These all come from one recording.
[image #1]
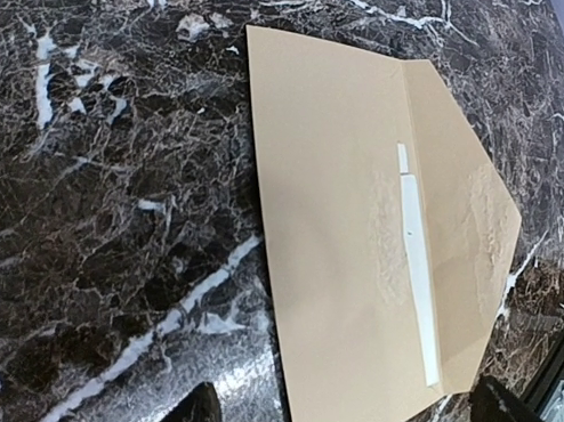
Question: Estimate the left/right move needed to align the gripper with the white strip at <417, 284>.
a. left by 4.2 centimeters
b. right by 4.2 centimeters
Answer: b. right by 4.2 centimeters

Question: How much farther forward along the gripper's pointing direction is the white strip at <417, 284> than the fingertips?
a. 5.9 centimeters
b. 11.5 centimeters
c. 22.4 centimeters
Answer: b. 11.5 centimeters

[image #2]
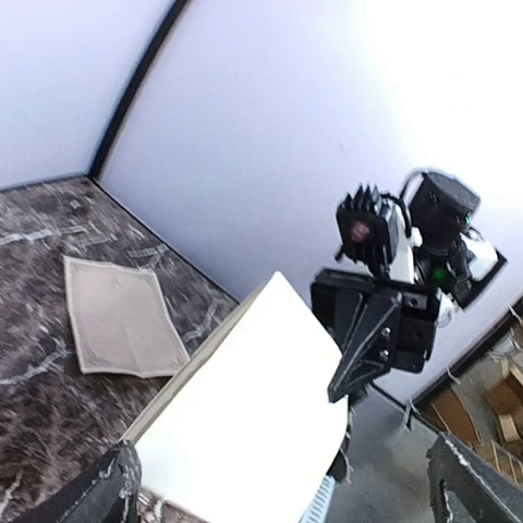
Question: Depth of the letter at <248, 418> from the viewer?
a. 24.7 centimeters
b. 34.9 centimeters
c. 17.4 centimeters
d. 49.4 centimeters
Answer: c. 17.4 centimeters

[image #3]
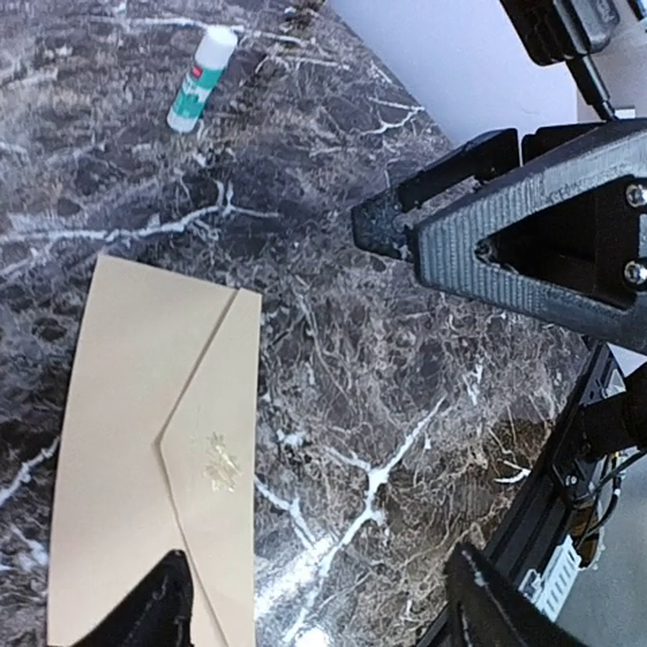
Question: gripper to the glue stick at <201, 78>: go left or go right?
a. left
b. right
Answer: a. left

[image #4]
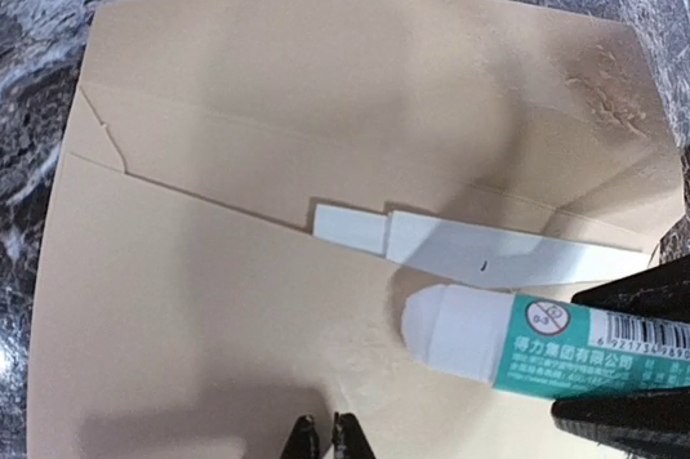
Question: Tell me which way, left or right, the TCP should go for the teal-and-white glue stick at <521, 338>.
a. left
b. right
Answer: b. right

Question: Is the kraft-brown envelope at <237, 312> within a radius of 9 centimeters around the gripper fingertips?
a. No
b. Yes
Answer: b. Yes

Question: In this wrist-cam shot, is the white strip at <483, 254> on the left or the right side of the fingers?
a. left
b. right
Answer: b. right

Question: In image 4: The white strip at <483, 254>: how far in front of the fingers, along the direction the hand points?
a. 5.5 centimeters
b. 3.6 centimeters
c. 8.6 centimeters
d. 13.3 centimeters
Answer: b. 3.6 centimeters

